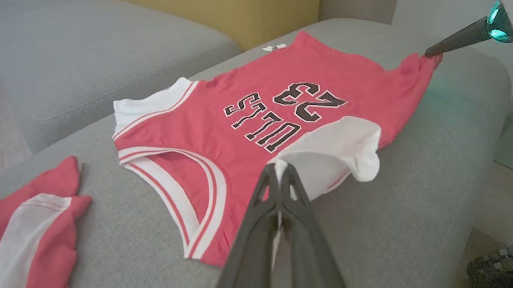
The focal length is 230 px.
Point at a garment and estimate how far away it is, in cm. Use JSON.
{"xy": [298, 109], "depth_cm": 33.2}
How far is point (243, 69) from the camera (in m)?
0.433
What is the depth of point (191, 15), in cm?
83.2
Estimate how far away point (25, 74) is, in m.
0.536
